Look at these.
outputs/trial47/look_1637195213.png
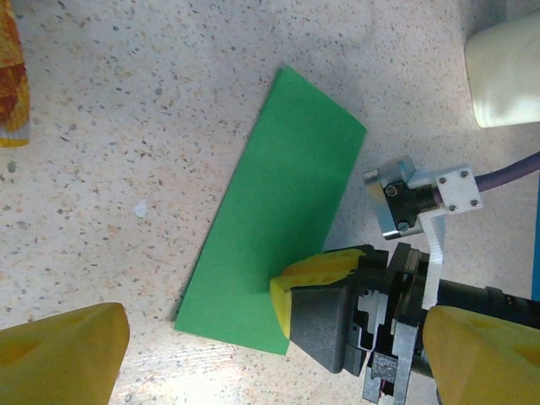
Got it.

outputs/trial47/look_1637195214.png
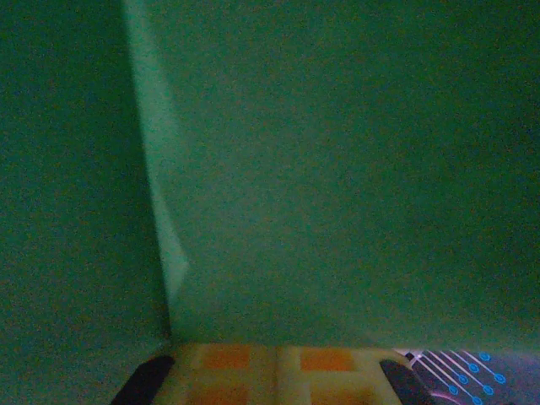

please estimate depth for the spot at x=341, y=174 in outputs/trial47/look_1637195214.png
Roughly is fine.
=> 6 centimeters
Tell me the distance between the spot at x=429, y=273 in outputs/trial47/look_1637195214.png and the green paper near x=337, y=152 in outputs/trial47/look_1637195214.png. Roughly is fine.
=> 3 centimeters
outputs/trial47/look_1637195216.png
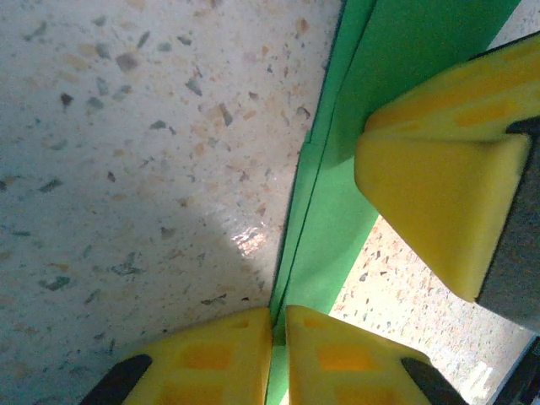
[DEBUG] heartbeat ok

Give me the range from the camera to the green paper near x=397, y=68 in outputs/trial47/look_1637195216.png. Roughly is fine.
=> 9 centimeters
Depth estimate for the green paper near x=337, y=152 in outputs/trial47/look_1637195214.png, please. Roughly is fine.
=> 6 centimeters
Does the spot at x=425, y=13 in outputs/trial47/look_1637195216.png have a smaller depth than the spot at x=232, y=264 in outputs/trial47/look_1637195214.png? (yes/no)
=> no
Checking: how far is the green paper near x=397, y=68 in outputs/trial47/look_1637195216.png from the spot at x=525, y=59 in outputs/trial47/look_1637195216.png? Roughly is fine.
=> 3 centimeters
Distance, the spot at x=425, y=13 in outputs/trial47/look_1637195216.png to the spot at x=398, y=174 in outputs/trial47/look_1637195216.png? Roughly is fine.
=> 5 centimeters
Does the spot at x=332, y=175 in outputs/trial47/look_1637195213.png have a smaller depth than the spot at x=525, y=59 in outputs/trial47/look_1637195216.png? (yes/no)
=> no
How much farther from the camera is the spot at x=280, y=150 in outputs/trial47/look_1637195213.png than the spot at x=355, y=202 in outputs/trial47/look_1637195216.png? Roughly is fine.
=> 15 centimeters
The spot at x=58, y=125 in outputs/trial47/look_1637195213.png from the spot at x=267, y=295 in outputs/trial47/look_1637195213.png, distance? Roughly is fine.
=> 17 centimeters
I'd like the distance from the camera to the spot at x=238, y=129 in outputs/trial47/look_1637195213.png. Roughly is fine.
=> 23 centimeters
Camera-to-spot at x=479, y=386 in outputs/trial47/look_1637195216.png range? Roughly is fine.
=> 25 centimeters
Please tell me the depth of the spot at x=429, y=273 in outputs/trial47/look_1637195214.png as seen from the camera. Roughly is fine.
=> 7 centimeters
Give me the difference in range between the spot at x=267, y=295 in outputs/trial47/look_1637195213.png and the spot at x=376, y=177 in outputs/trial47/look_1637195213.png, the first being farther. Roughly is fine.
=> 7 centimeters
